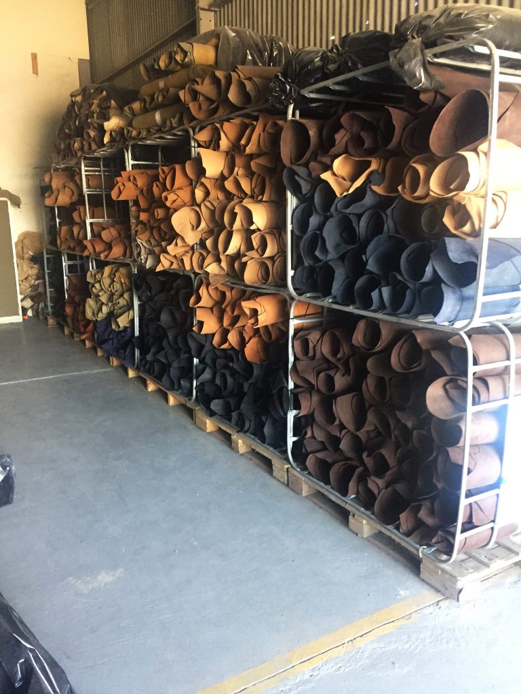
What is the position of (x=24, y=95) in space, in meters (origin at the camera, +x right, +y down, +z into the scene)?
(-3.57, -3.81, 8.64)

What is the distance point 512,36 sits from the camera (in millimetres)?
2164

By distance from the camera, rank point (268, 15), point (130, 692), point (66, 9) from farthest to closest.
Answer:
point (66, 9) > point (268, 15) > point (130, 692)

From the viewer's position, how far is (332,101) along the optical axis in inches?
122

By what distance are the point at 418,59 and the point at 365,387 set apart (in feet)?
4.73

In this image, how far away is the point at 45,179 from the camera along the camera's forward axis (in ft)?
25.1

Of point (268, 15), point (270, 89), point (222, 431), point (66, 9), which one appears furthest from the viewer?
point (66, 9)

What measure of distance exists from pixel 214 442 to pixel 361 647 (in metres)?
2.09

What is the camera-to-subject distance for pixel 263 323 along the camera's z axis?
3.48 metres

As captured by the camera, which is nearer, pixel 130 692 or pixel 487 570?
pixel 130 692

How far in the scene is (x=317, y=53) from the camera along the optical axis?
109 inches

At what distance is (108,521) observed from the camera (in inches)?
123

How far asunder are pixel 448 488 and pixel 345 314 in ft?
4.54

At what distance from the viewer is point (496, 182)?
222 cm

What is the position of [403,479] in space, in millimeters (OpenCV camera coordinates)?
(681, 632, 2723)

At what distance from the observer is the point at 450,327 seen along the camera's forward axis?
2.19 m

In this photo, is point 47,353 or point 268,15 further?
point 47,353

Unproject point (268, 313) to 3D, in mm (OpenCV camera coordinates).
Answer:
(48, -205, 3490)

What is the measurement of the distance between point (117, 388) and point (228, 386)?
167 centimetres

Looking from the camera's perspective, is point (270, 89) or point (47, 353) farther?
point (47, 353)

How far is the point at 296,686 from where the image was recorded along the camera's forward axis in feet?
6.69

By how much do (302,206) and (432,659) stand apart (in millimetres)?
2155

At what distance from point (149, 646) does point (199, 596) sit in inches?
13.4
